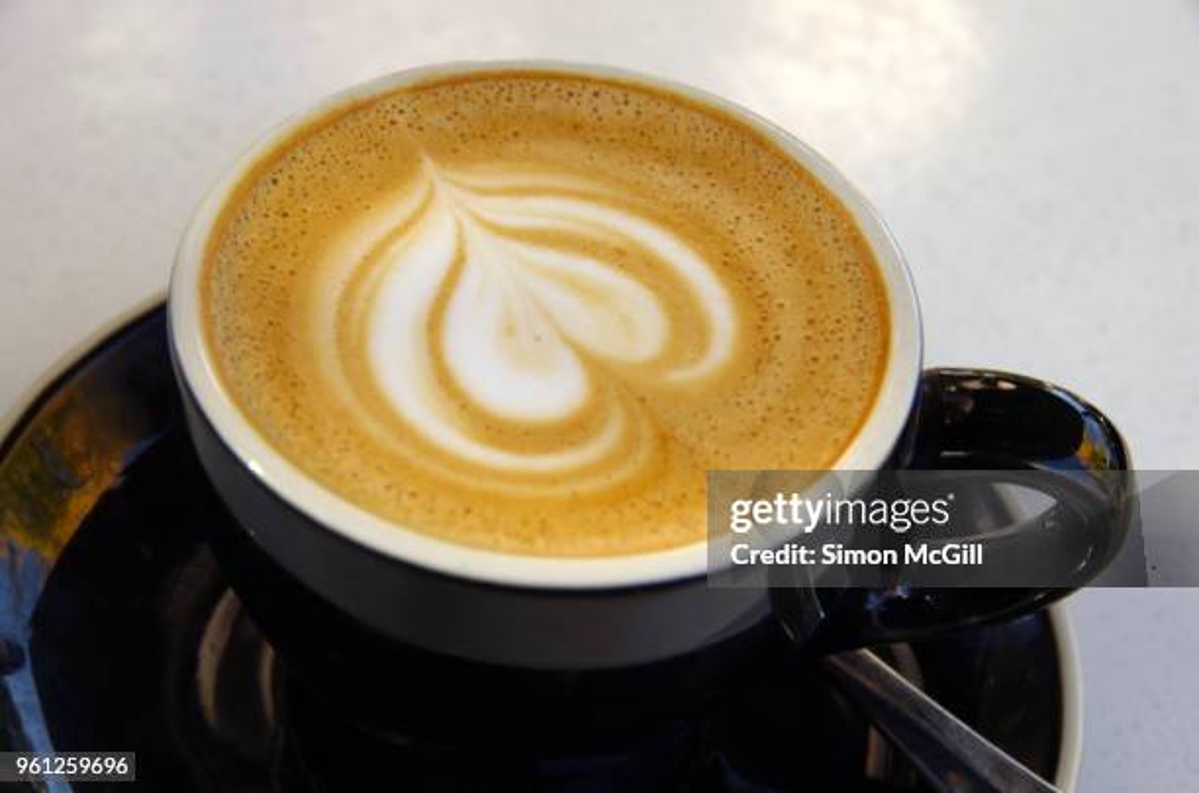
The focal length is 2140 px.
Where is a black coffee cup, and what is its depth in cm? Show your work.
Pixel: (592, 604)
Edges: (232, 572), (1125, 486)
Size in pixels = sqrt((1125 - 232)^2 + (572 - 486)^2) = 897 px
True size: about 10.9 cm
Depth = focal length * true size / size in pixels = 2140 * 10.9 / 897 = 26.0 cm
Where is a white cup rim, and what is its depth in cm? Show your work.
Pixel: (492, 560)
Edges: (187, 378), (921, 343)
Size in pixels = sqrt((921 - 187)^2 + (378 - 343)^2) = 735 px
True size: about 8.8 cm
Depth = focal length * true size / size in pixels = 2140 * 8.8 / 735 = 25.6 cm
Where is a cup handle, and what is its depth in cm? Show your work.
Pixel: (992, 447)
Edges: (815, 651), (1098, 412)
Size in pixels = sqrt((1098 - 815)^2 + (651 - 412)^2) = 370 px
True size: about 4.8 cm
Depth = focal length * true size / size in pixels = 2140 * 4.8 / 370 = 27.8 cm
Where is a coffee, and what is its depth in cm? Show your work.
Pixel: (543, 312)
Edges: (202, 288), (884, 329)
Size in pixels = sqrt((884 - 202)^2 + (329 - 288)^2) = 683 px
True size: about 9.1 cm
Depth = focal length * true size / size in pixels = 2140 * 9.1 / 683 = 28.5 cm
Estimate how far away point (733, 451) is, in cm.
27.0
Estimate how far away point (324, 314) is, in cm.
27.9
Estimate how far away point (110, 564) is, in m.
0.302
